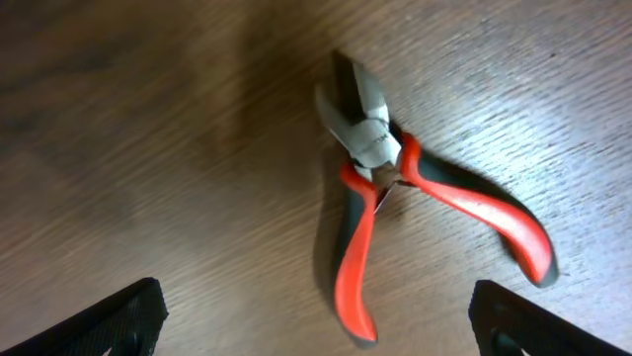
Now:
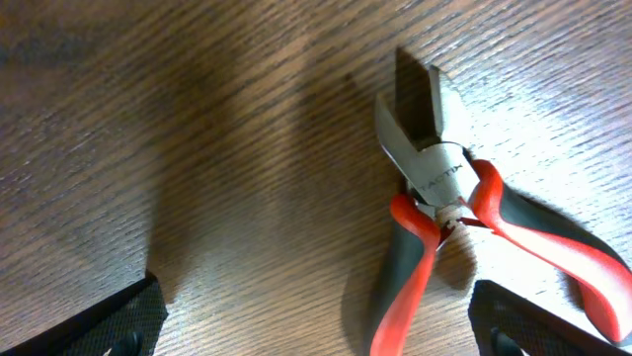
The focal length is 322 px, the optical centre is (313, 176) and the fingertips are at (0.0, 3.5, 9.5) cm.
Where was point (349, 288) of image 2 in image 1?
[317, 244]
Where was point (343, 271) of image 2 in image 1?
[310, 229]
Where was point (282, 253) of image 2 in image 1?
[260, 216]
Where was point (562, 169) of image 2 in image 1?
[476, 140]
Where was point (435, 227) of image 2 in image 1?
[372, 185]
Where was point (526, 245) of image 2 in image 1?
[447, 199]
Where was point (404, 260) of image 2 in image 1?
[352, 215]
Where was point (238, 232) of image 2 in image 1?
[226, 200]
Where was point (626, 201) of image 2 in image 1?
[533, 165]
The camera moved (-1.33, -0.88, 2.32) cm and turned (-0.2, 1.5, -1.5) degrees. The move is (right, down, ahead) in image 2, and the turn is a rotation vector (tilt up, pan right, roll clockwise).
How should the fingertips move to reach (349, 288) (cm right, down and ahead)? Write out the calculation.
In image 1: (317, 244)
Lens distortion: small
Corrected for the turn = (317, 244) rotated by (0.2, -1.5, 1.5) degrees = (307, 243)
Shift in y = 243 - 288 = -45 px
Pixels from centre = 243 - 176 = 67 px
Depth = (focal length · move down - pixels from centre · move ahead) / shift = (322 · (-0.88) - 67 · 2.32) / (-45) = (-283.36 - 155.44) / (-45) = -438.8 / (-45) = 9.8 cm
Right of the camera = (x - centre x) · depth / focal length = (349 - 313) · 9.8 / 322 = 1.1 cm
Down from the camera = (y - centre y) · depth / focal length = (288 - 176) · 9.8 / 322 = 3.4 cm
From the fingertips = (right, down, depth) - fingertips = (1.1, 3.4, 9.8) - (0.0, 3.5, 9.5) = (1.1, -0.1, 0.3) cm
If I closed now, would that point be between the fingertips? yes
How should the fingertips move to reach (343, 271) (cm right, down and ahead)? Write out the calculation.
In image 1: (310, 229)
Lens distortion: small
Corrected for the turn = (310, 229) rotated by (0.2, -1.5, 1.5) degrees = (300, 228)
Shift in x = 300 - 343 = -43 px
Pixels from centre = 300 - 313 = -13 px
Depth = (focal length · move right - pixels from centre · move ahead) / shift = (322 · (-1.33) - (-13) · 2.32) / (-43) = (-428.26 - (-30.16)) / (-43) = -398.1 / (-43) = 9.3 cm
Right of the camera = (x - centre x) · depth / focal length = (343 - 313) · 9.3 / 322 = 0.9 cm
Down from the camera = (y - centre y) · depth / focal length = (271 - 176) · 9.3 / 322 = 2.7 cm
From the fingertips = (right, down, depth) - fingertips = (0.9, 2.7, 9.3) - (0.0, 3.5, 9.5) = (0.9, -0.8, -0.2) cm
If I closed now, would that point be between the fingertips? yes
